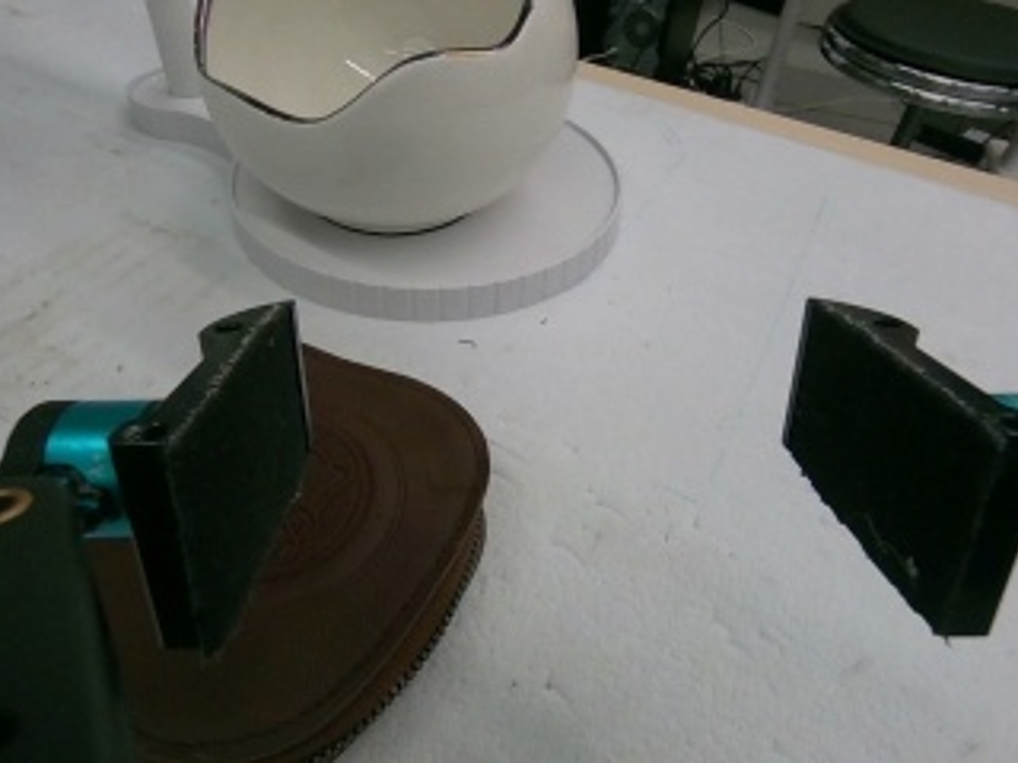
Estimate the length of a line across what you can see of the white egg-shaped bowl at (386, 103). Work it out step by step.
True size ≈ 11.8 cm
Edge pixels: (211, 116), (564, 116)
Size in the image = 564 − 211 = 353 px
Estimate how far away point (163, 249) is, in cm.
27.3
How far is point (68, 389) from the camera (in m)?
0.219
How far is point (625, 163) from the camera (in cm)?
33.9
